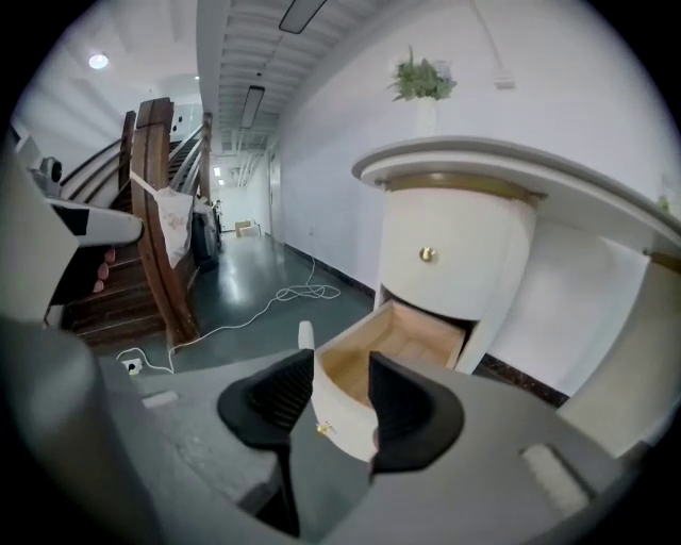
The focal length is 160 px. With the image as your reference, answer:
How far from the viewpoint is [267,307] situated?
3.633ft

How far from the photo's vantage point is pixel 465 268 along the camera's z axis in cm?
23.4

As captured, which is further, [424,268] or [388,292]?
[388,292]

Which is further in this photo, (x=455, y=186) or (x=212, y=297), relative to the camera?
(x=212, y=297)

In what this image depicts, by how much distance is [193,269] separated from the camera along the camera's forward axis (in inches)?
53.28

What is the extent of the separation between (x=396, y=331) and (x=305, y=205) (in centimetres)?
185.7

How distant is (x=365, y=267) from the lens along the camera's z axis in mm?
1236

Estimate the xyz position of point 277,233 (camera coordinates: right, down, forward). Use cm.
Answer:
(-141.7, -84.1, 328.2)

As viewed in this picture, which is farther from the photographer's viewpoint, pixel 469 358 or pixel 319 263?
pixel 319 263

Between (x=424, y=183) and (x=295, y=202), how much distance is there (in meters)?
2.24

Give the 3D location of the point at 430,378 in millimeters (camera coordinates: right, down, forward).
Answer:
(43, 52, 66)

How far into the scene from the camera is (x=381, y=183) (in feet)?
1.20

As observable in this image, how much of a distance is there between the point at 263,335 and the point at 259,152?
4639 mm

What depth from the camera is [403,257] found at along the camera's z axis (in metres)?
0.32

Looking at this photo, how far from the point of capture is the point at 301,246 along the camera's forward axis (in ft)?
7.29

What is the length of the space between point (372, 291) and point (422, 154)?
3.588 feet

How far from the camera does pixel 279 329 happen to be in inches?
35.36
